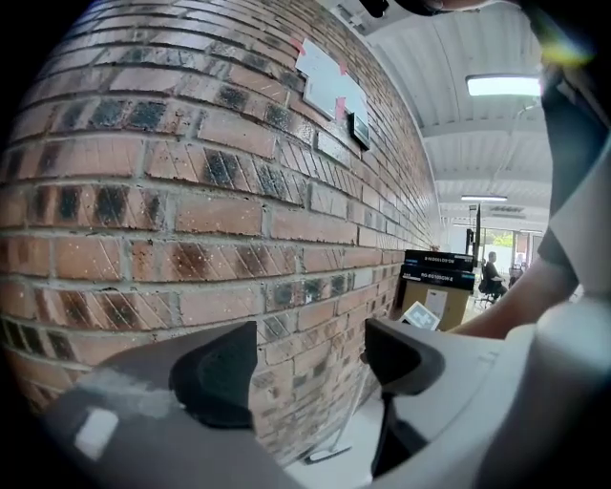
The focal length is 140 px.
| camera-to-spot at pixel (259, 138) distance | 0.18 meters |
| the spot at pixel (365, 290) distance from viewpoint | 0.43 meters |
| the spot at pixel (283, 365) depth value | 0.25 meters |
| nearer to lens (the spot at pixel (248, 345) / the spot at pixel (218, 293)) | the spot at pixel (248, 345) |
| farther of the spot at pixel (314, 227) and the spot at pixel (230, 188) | the spot at pixel (314, 227) |
